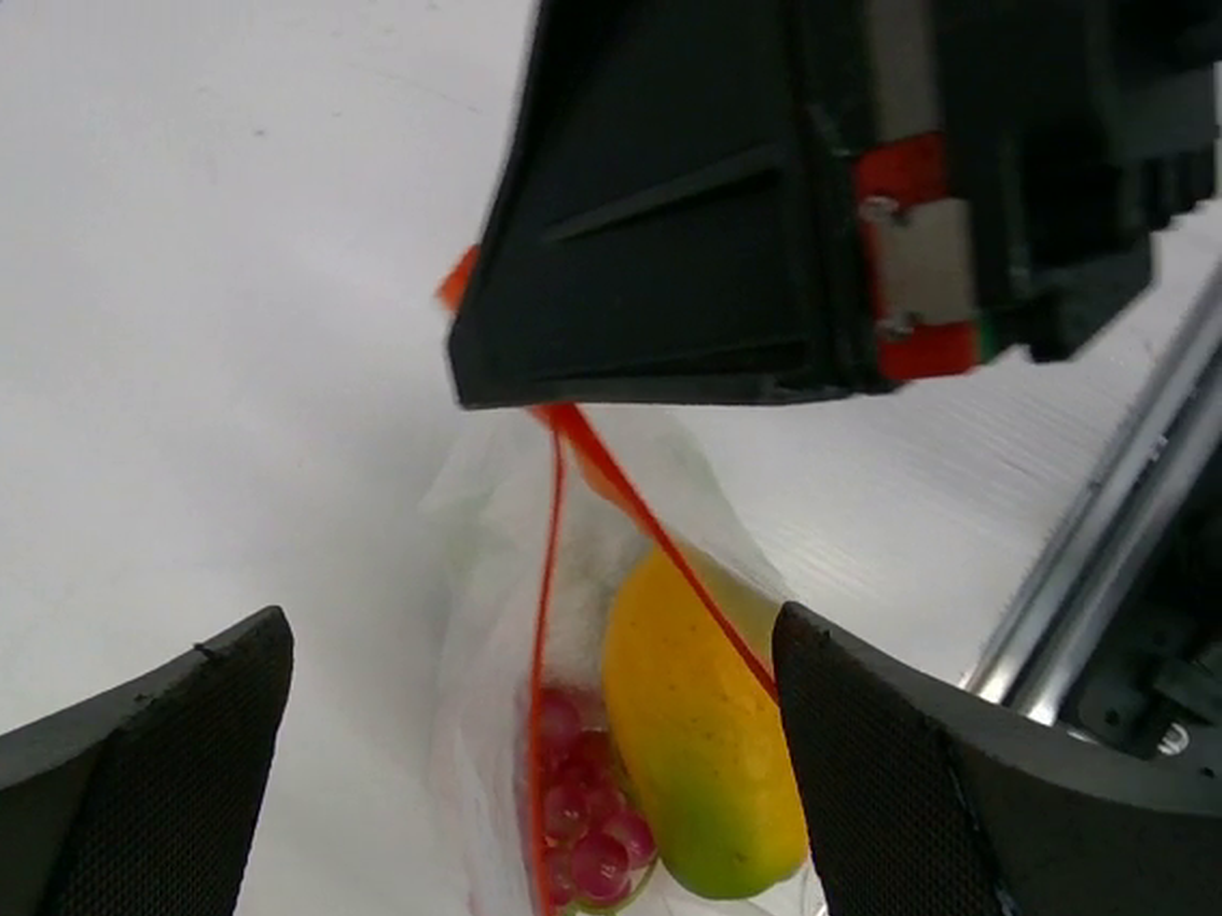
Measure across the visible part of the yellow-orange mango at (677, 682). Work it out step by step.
True size ≈ 10.4 cm
Opposite edges: (632, 570), (760, 890)
Apparent size = √((760 - 632)² + (890 - 570)²) = 345 px
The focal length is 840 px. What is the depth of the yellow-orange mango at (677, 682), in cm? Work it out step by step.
Depth = focal length · true size / apparent size = 840 · 10.4 / 345 = 25.3 cm
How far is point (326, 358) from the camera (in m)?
0.439
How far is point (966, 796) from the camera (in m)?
0.082
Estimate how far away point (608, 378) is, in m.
0.115
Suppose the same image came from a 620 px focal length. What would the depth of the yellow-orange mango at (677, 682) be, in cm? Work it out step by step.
Depth = focal length · true size / apparent size = 620 · 10.4 / 345 = 18.7 cm
